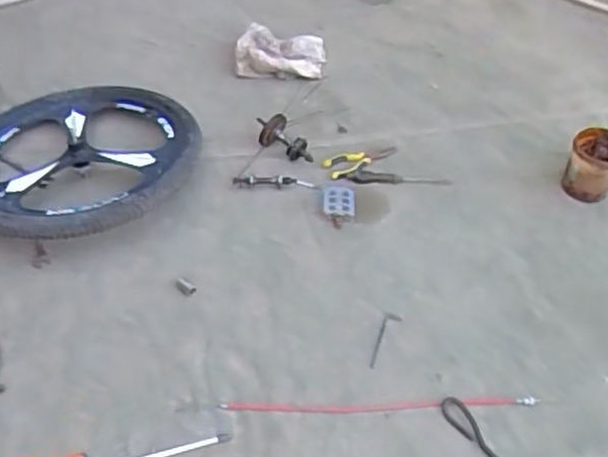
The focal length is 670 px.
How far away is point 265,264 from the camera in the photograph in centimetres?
137.3

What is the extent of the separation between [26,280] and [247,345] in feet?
1.52

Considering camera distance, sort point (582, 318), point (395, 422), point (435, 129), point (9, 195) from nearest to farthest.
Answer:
point (395, 422)
point (582, 318)
point (9, 195)
point (435, 129)

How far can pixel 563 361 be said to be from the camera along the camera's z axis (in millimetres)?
1224

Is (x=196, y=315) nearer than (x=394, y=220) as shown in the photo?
Yes

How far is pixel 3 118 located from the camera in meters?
1.59

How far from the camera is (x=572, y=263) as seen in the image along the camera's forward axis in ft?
4.45

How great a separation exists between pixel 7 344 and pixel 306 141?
0.74 meters

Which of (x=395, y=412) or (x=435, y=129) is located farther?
(x=435, y=129)

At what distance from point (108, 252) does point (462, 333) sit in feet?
2.39

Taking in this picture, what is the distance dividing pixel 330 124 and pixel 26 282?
0.75m

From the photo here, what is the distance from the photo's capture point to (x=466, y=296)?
4.250 ft

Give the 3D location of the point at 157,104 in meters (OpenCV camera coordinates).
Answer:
(-0.348, -0.295, 1.609)

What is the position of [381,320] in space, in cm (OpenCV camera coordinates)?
(14.8, 17.5, 128.4)

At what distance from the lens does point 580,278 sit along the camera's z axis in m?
1.33

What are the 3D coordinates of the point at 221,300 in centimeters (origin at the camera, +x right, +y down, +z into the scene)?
(-16.2, 14.0, 132.1)

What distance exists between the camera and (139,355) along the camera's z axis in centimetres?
126.2

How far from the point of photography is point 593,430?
1139 mm

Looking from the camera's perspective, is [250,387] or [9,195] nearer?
[250,387]

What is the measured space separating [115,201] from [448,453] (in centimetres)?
78.0

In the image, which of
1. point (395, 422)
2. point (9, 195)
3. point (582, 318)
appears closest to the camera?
point (395, 422)

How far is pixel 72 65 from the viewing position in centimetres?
177.2

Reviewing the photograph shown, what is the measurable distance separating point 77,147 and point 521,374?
1.03m
